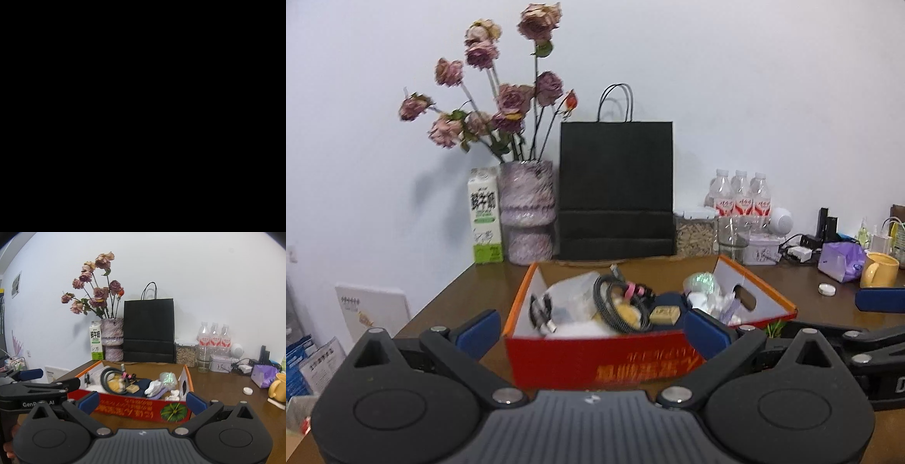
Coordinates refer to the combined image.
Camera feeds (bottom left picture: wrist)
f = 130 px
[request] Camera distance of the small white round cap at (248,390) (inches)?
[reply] Around 14.3 inches.
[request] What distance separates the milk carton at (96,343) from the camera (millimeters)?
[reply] The camera is 750 millimeters from the milk carton at (96,343).
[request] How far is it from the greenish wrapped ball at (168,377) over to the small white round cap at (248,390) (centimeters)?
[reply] About 31.1 centimeters.
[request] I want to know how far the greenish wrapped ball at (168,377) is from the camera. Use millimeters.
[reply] Estimated at 404 millimeters.
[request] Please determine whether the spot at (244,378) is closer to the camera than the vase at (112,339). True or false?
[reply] True.
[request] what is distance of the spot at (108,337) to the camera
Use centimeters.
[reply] 68.5 centimeters, roughly.
